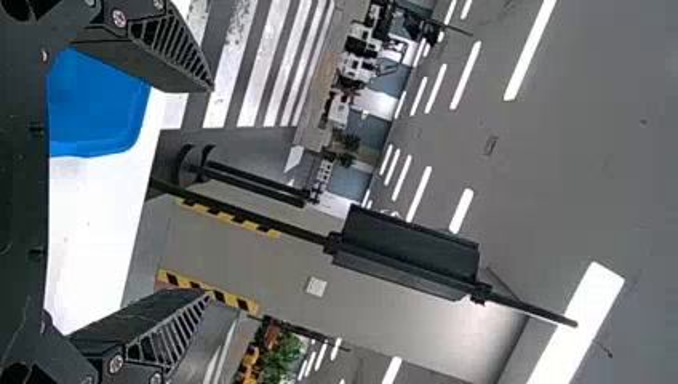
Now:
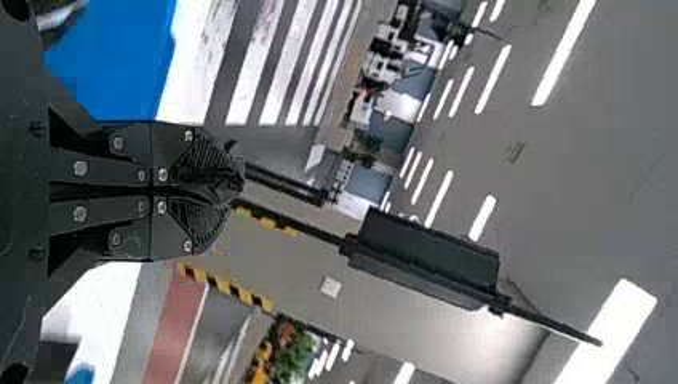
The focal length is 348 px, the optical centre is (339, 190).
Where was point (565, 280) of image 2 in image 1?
[541, 267]
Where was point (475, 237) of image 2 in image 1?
[455, 229]
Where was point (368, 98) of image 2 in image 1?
[345, 97]
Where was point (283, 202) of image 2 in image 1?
[265, 204]
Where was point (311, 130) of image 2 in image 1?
[289, 131]
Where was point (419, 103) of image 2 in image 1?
[396, 100]
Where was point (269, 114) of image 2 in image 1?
[246, 116]
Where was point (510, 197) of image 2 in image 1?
[488, 189]
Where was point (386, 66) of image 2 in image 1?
[361, 65]
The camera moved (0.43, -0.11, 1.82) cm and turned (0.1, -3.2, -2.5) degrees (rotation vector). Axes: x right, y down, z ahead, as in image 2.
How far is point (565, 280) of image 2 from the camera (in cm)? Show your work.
Same point in image 1: (541, 267)
Lens distortion: small
Corrected for the turn = (541, 267) rotated by (-0.1, 3.2, 2.5) degrees = (564, 280)
Shift in x = 564 − 565 = -1 px, too small to triangulate
Estimated depth ≈ 237.6 cm
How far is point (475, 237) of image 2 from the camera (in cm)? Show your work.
Same point in image 1: (455, 229)
Lens distortion: small
Corrected for the turn = (455, 229) rotated by (-0.1, 3.2, 2.5) degrees = (475, 236)
Shift in y = 236 − 237 = -1 px, too small to triangulate
Estimated depth ≈ 412.0 cm
